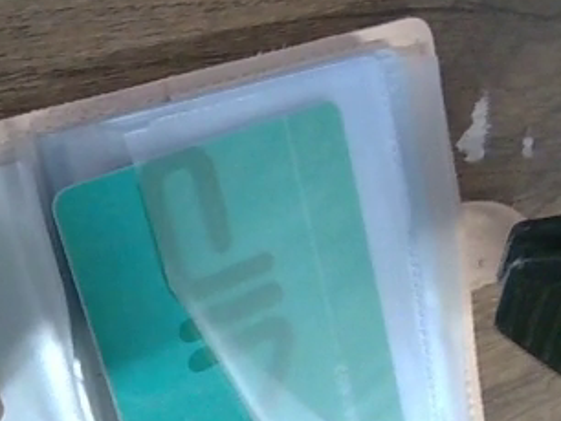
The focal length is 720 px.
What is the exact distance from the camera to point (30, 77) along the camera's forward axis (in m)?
0.111

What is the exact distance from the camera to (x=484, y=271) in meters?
0.163

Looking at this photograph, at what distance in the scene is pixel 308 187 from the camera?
12.7 cm

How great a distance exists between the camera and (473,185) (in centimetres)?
16.6

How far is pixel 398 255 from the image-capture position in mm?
141

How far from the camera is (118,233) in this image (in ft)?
0.351

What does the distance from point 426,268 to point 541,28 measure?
67 mm

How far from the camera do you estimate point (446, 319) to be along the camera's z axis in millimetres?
151

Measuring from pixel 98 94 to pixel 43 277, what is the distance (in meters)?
0.032

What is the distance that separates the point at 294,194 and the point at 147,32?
3.7 cm

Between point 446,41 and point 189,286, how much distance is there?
8.1 cm

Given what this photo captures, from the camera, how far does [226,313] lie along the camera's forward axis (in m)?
0.119

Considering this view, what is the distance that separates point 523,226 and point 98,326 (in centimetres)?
7.9

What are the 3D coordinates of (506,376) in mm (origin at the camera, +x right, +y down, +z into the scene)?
(53, 40, 177)

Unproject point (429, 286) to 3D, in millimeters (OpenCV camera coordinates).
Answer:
(29, 15, 148)

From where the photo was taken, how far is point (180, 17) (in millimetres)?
124

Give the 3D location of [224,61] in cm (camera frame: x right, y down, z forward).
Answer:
(-1.0, -2.7, 12.9)

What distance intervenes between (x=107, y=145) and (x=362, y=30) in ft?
0.201
